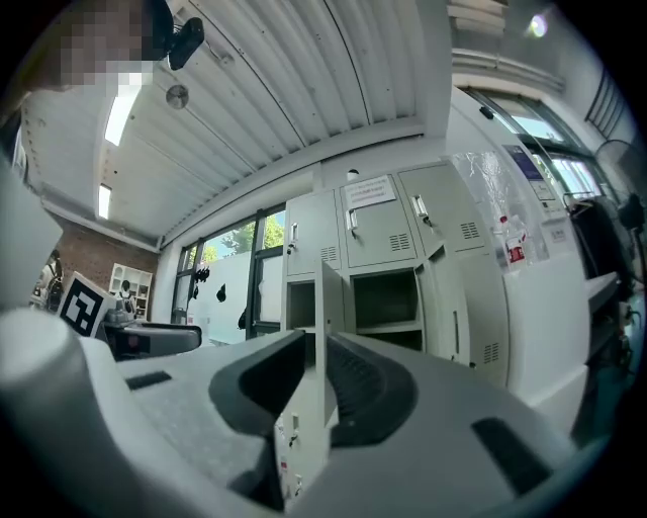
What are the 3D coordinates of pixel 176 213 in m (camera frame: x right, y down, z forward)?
(-2.630, -0.853, 2.229)

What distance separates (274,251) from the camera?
170.4 centimetres

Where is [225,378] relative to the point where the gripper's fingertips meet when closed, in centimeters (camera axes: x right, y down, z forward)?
(-2.9, -0.5, -6.0)

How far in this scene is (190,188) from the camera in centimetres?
177.2

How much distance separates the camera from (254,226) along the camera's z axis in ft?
6.724

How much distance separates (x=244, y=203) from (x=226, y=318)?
1531 millimetres

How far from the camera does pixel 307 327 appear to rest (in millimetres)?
608

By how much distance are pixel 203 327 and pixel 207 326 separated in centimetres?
5.1

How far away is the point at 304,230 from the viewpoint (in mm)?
738

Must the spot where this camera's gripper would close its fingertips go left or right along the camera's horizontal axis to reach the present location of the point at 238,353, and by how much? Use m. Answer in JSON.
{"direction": "left", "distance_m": 0.034}

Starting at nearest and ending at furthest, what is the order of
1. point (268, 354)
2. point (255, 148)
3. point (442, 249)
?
point (268, 354)
point (442, 249)
point (255, 148)

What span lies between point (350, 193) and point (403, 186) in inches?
9.78

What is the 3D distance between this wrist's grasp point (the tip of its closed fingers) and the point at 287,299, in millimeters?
593

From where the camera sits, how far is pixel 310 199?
2.561ft

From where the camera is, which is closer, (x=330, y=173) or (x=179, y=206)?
(x=330, y=173)

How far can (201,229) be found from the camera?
2.346 meters

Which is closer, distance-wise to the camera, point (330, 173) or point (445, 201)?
point (445, 201)

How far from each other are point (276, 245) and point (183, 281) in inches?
97.43

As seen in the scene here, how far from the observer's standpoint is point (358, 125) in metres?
1.249

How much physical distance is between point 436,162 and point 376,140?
38.00 inches

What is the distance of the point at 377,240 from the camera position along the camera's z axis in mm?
579

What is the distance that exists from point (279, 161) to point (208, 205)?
1385 millimetres

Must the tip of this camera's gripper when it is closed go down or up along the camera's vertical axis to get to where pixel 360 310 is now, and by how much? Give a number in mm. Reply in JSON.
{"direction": "down", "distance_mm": 256}

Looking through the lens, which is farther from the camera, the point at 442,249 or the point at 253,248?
the point at 253,248

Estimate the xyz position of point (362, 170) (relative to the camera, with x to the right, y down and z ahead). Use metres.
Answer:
(0.420, -0.805, 1.243)

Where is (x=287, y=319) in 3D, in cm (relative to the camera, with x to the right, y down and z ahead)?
(-12.6, 26.5, 64.5)

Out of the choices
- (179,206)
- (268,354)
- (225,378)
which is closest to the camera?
(225,378)
